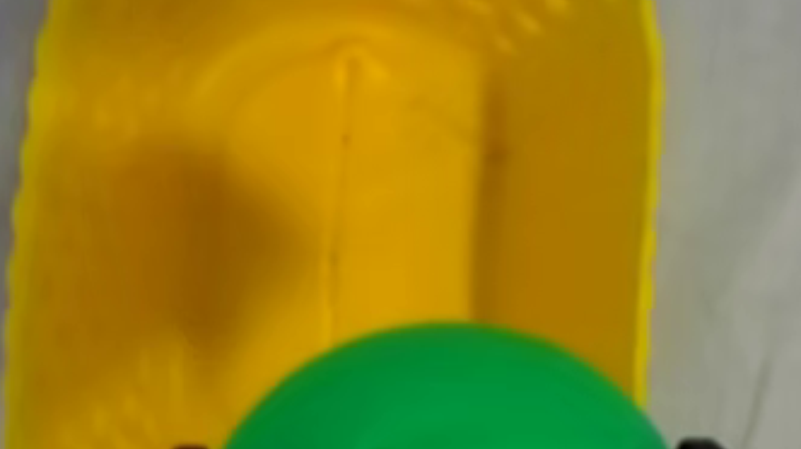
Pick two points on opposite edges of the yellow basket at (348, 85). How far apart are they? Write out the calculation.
Physical size ≈ 18.5 cm
Edges: (15, 208), (650, 208)
Apparent size = 650 − 15 = 635 px
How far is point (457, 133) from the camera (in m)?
0.37
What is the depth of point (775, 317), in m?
0.39
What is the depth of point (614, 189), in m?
0.29
